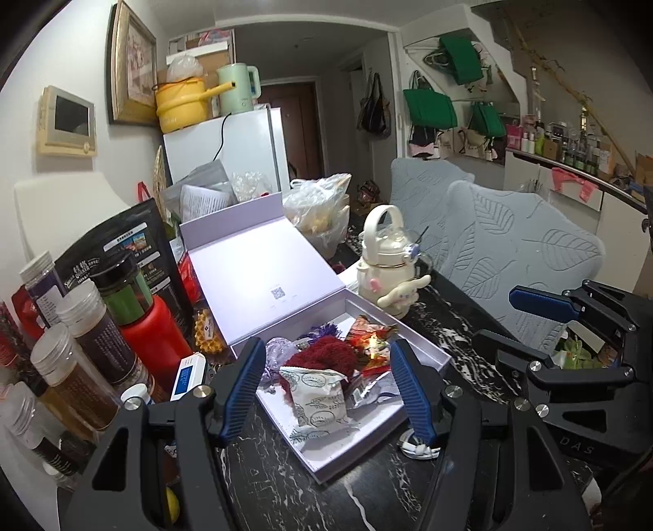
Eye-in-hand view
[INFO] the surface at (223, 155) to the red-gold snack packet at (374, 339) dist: 94.3 centimetres
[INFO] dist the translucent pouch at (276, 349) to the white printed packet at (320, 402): 12.8 centimetres
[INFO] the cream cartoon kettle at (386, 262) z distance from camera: 36.5 centimetres
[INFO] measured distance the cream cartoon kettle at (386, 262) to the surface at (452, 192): 36.4 centimetres
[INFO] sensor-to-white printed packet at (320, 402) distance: 24.8 centimetres
